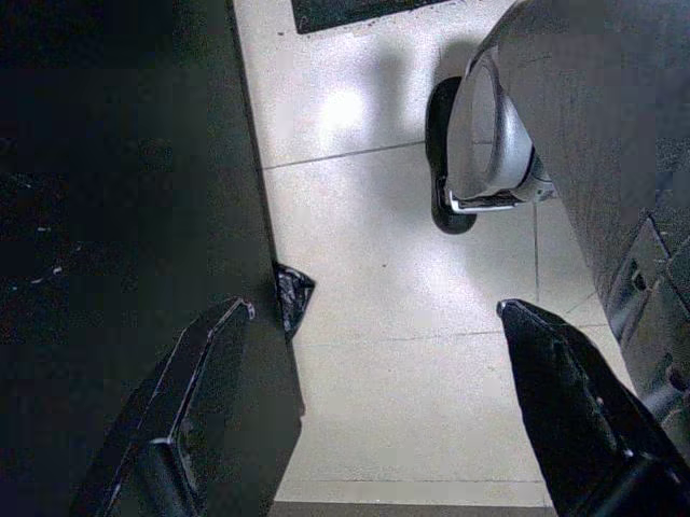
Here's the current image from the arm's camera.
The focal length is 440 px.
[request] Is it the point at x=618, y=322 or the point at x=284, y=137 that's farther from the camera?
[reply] point at x=284, y=137
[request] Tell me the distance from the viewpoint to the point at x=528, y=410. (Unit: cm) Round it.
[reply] 10
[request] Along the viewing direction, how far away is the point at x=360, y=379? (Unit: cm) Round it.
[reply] 74
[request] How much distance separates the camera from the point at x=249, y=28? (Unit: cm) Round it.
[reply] 56
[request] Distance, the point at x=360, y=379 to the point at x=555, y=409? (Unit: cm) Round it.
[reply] 67
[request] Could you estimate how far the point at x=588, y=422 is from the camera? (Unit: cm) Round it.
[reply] 7
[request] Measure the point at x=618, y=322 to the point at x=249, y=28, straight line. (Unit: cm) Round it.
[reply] 58
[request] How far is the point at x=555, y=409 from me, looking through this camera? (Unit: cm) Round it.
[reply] 8
